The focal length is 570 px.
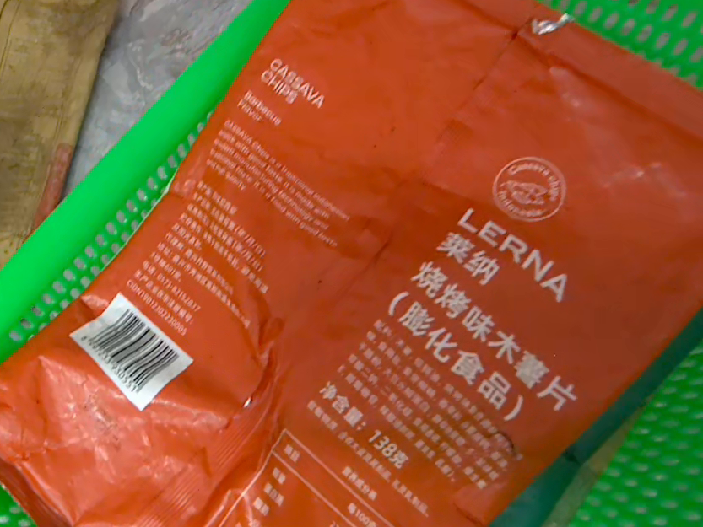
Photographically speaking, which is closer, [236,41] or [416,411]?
[416,411]

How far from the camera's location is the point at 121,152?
0.251 metres

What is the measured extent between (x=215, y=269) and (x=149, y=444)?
0.249ft

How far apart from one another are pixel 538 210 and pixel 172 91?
0.165 m

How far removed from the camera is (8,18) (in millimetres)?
392

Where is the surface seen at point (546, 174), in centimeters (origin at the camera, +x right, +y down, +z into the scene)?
(7.1, -3.3, 26.3)

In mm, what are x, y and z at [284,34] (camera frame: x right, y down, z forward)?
(-31, -98, 263)

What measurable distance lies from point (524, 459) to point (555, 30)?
0.516 feet

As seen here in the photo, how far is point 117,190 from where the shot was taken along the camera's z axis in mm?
246

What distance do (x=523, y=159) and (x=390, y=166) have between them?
50mm

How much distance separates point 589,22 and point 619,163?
3.52 inches

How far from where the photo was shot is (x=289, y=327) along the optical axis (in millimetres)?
234

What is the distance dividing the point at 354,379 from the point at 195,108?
13.8cm

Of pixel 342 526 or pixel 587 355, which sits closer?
pixel 342 526

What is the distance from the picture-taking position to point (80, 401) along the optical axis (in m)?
0.219

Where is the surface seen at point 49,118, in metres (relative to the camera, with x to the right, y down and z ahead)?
(-0.212, -0.099, 0.364)

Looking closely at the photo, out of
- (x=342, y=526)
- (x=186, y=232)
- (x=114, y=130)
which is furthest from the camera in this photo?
(x=114, y=130)

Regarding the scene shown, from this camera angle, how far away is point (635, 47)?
31.8 cm

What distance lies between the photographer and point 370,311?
238 mm

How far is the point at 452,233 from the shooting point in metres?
0.254

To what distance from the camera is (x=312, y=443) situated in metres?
0.225

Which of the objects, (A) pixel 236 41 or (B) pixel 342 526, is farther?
(A) pixel 236 41

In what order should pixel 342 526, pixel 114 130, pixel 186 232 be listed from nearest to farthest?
pixel 342 526
pixel 186 232
pixel 114 130
